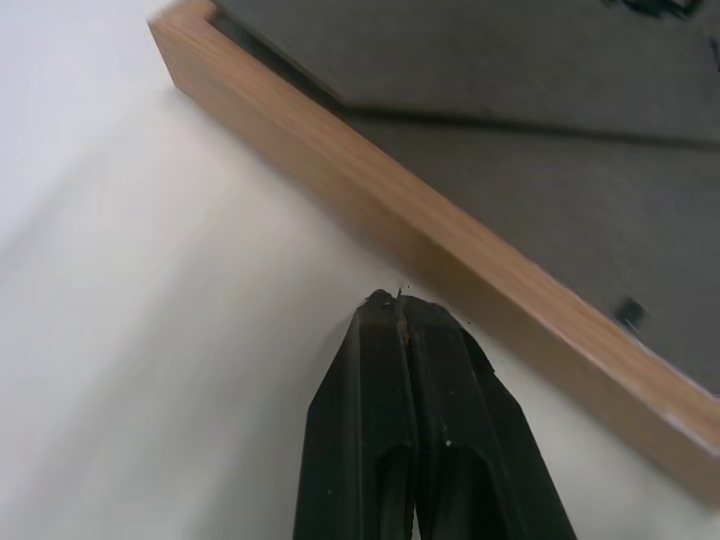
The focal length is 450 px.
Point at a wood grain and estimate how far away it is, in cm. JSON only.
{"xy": [656, 410], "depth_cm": 8.5}
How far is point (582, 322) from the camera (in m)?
0.09
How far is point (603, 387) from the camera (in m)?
0.09
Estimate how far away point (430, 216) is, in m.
0.09
